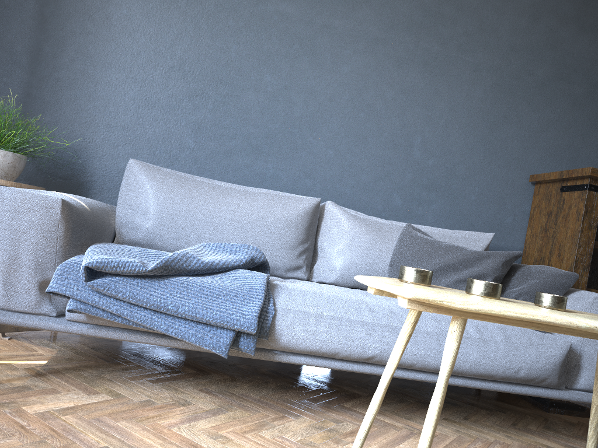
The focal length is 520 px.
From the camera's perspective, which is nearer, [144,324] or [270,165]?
[144,324]

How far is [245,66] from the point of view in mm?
2548

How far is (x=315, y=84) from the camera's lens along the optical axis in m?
2.62

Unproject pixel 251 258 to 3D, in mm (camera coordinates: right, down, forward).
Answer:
(-171, 95, 1865)

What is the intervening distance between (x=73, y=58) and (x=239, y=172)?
3.03 ft

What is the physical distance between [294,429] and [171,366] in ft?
2.16

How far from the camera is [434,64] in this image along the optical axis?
108 inches

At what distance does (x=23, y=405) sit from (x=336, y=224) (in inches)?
54.6

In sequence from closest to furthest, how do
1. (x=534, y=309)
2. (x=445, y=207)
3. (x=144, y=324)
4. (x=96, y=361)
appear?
(x=534, y=309) < (x=144, y=324) < (x=96, y=361) < (x=445, y=207)

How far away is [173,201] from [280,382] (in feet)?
2.82

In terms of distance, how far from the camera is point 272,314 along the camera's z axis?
164cm

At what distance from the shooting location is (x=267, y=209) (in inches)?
87.4

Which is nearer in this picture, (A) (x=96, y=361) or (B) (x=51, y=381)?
(B) (x=51, y=381)

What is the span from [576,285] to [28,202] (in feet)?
7.64

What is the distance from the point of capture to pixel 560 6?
2876 millimetres

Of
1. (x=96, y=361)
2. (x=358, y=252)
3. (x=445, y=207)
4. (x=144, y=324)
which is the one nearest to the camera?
(x=144, y=324)

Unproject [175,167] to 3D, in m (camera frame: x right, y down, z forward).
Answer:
(-0.60, -0.31, 2.49)

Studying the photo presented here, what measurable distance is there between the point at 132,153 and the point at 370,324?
4.69 feet

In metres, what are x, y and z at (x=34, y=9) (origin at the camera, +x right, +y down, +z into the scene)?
(-1.20, -1.02, 2.36)

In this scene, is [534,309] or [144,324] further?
[144,324]

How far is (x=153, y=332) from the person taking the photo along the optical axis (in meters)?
1.59

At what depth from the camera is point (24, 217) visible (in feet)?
5.04

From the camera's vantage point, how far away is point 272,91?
8.46 feet
